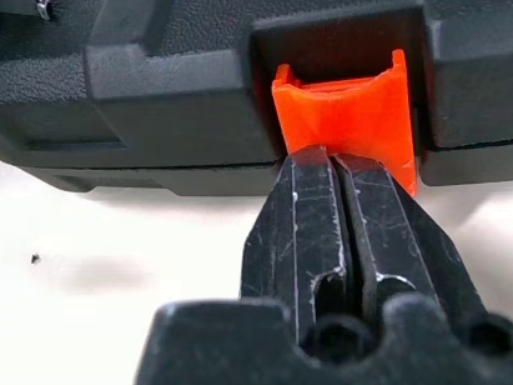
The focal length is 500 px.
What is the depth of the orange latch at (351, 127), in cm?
10.0
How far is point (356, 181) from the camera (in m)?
0.085
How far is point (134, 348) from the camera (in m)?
0.133
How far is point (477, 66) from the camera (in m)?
0.092
